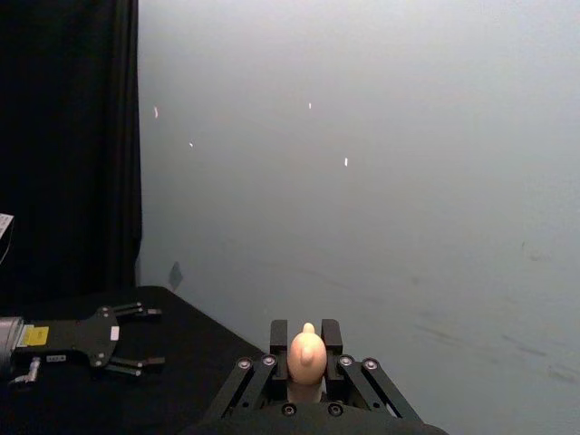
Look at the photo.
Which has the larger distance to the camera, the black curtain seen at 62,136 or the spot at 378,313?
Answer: The black curtain seen at 62,136
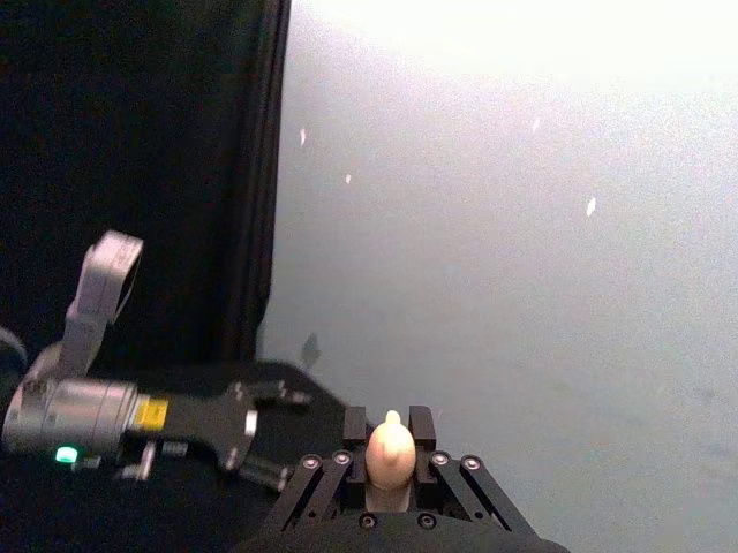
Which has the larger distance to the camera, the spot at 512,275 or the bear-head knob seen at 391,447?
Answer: The spot at 512,275
